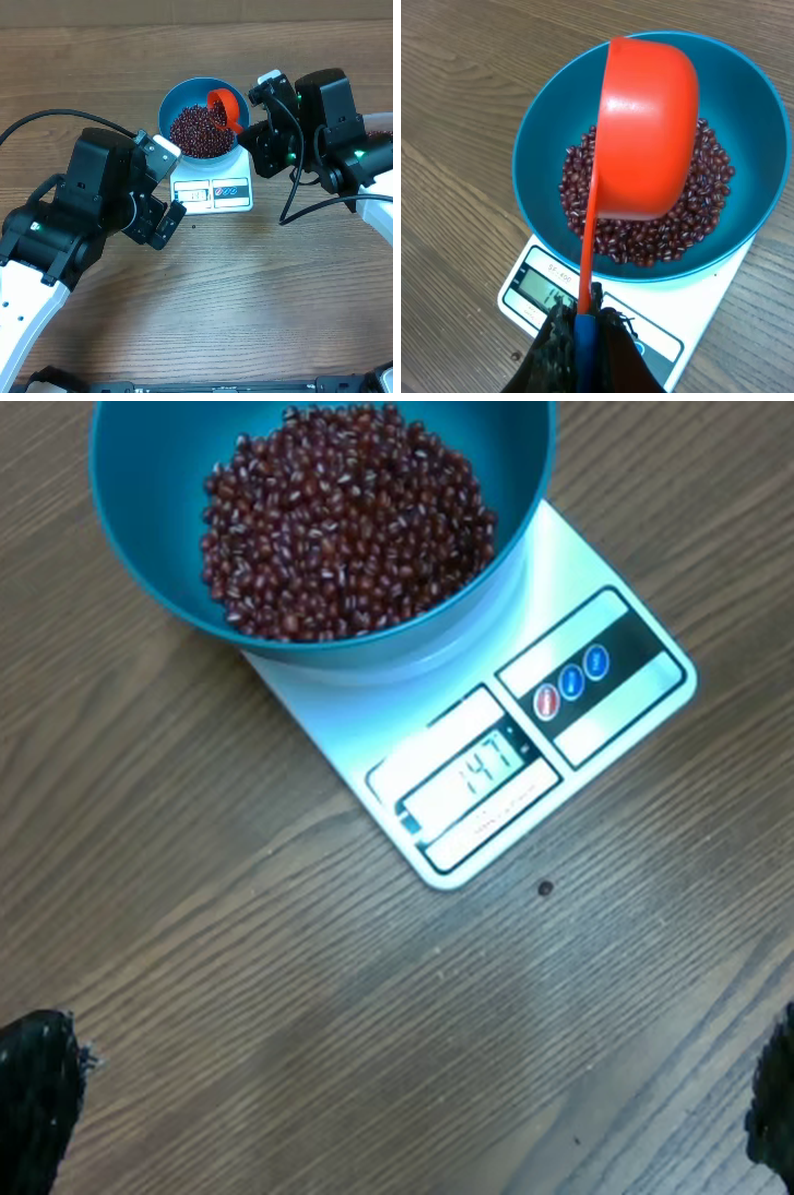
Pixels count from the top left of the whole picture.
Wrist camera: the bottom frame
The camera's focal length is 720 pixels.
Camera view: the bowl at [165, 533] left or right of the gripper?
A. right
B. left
B. left
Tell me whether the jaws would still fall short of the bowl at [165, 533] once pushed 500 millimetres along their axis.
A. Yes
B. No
B. No
